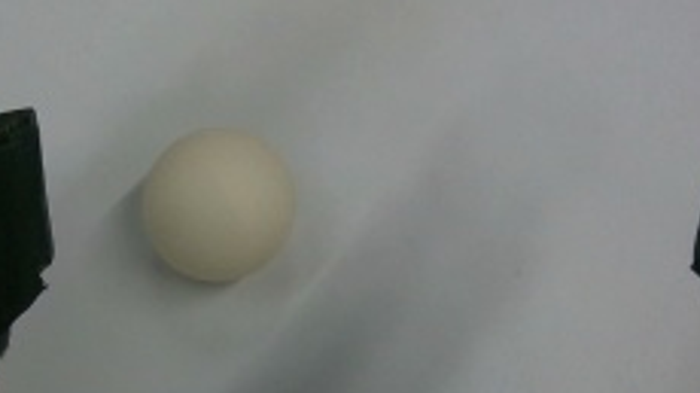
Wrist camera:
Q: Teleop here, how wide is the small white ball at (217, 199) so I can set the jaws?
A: I'd put it at 3.8 centimeters.
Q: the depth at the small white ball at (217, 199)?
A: Around 16.1 centimeters.
